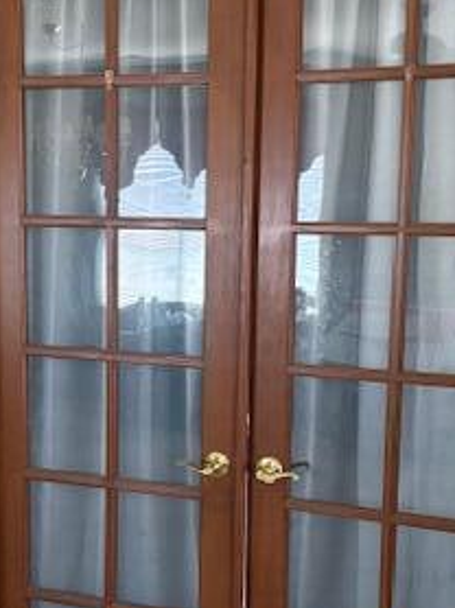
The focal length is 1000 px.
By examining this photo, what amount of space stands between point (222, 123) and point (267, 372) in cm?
62

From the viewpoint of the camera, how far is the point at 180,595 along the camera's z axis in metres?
2.66

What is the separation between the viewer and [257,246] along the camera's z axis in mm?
2500

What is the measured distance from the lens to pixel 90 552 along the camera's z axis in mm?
2740

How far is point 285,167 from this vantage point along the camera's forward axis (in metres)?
2.48

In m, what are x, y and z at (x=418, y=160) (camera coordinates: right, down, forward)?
(0.45, -0.33, 2.36)

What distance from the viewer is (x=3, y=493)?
2.80 m

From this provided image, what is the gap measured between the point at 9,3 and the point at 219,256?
871 millimetres

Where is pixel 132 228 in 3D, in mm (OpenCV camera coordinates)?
(-245, -191, 2607)

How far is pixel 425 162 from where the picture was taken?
7.75 ft

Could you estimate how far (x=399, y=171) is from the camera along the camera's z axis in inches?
93.8

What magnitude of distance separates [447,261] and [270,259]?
0.43 m

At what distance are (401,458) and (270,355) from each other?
41 centimetres

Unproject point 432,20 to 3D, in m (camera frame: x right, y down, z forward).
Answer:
(0.47, -0.64, 2.34)

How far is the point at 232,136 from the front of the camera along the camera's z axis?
2495mm

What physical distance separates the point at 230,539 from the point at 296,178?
94 centimetres

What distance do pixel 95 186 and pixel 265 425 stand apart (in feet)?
2.51

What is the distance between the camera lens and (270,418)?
99.5 inches
